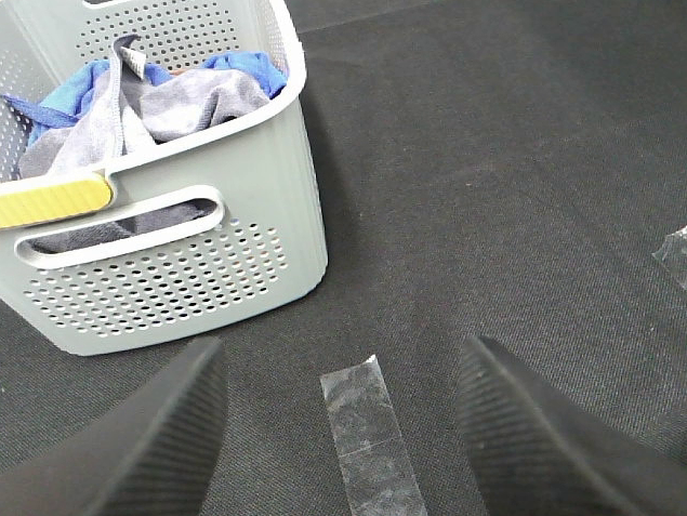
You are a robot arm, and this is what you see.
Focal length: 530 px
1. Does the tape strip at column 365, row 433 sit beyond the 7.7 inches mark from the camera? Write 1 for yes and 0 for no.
1
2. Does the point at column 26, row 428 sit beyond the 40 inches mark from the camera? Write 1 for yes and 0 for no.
0
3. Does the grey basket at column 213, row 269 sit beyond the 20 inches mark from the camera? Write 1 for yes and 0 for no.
0
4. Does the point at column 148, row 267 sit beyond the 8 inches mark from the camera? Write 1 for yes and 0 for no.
1
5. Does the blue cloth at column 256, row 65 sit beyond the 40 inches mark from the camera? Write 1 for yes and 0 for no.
0
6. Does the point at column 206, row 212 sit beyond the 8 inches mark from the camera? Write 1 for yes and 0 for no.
1
